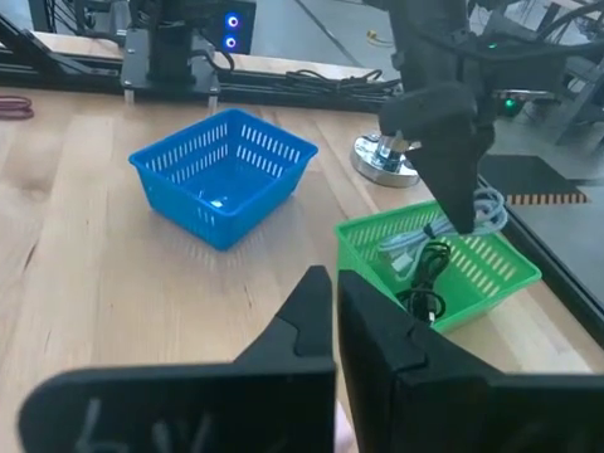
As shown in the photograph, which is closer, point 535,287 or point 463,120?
point 463,120

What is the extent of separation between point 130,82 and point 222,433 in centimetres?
55.9

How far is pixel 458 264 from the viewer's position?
40.5cm

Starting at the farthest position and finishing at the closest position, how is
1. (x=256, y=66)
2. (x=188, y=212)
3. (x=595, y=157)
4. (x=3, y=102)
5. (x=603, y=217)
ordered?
1. (x=595, y=157)
2. (x=603, y=217)
3. (x=256, y=66)
4. (x=3, y=102)
5. (x=188, y=212)

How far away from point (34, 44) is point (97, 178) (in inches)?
8.44

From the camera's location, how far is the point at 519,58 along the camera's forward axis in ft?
0.92

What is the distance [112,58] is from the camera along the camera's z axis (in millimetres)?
567

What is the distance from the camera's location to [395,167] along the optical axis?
508 mm

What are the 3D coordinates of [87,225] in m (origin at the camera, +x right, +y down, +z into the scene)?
(-0.187, -0.001, 0.357)

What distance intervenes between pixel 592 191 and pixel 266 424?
325.1 cm

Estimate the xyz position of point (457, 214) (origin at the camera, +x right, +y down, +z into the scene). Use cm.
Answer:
(12.1, -0.9, 31.6)

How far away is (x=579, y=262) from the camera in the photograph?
2030 mm

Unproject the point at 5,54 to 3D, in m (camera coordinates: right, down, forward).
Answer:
(-0.369, -0.214, 0.505)

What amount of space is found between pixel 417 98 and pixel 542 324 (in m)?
0.27

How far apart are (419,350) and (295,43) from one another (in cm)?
354.3

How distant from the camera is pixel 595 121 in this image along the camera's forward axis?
125.86 inches

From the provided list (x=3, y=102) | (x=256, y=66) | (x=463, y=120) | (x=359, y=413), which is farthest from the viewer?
(x=256, y=66)

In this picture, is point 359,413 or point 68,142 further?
point 68,142

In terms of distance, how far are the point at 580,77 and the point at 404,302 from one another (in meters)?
3.52

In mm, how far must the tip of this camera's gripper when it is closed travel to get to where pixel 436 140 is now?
217

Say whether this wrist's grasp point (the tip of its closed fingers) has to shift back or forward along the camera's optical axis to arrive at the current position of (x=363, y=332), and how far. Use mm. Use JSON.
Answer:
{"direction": "back", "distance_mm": 33}

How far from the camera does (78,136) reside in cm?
45.2

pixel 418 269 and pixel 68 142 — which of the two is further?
pixel 68 142

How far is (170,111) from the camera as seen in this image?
0.53 m

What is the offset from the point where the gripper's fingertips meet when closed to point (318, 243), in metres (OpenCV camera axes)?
(0.005, -0.001, 0.293)

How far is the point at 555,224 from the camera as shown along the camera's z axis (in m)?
2.25

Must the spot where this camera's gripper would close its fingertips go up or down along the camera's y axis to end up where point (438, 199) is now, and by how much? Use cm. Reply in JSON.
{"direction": "up", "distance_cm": 3.9}
